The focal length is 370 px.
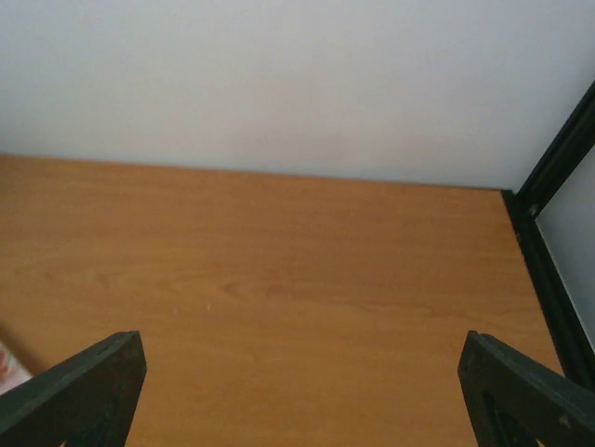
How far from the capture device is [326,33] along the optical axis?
381mm

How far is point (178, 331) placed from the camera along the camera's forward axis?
368mm

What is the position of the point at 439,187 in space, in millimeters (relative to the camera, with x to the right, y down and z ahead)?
(196, -49, 504)

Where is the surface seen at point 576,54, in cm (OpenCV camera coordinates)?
(29.1, -17.5, 37.6)

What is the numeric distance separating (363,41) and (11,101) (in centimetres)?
46.4

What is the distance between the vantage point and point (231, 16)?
374 mm

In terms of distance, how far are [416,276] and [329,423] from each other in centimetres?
18.4

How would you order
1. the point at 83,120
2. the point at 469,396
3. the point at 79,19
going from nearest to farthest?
the point at 469,396
the point at 79,19
the point at 83,120

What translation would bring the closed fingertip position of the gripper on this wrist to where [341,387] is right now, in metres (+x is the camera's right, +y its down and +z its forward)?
(0.039, 0.119, 0.240)

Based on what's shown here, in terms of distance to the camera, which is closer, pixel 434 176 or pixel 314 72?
pixel 314 72

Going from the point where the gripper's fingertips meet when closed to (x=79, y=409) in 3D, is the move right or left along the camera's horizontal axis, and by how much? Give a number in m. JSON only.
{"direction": "left", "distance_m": 0.043}

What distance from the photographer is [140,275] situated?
1.344ft

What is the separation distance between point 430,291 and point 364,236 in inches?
3.92

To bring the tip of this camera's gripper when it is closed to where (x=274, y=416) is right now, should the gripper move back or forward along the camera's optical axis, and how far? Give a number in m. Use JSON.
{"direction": "forward", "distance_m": 0.223}

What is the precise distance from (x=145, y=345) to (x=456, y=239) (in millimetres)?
371

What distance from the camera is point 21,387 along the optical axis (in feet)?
0.21

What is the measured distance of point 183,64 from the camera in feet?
1.38

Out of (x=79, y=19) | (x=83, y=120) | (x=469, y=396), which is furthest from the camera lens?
(x=83, y=120)

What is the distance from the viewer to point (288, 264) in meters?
0.42

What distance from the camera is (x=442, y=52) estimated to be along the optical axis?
0.39 metres

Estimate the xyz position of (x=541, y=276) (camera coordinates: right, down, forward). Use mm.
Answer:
(292, 64, 432)

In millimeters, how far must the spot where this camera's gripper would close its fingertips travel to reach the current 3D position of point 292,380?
269

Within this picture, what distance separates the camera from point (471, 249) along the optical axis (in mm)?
437

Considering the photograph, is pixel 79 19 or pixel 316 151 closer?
pixel 79 19

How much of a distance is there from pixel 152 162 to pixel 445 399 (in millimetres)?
484

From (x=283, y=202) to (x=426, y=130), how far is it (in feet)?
0.68
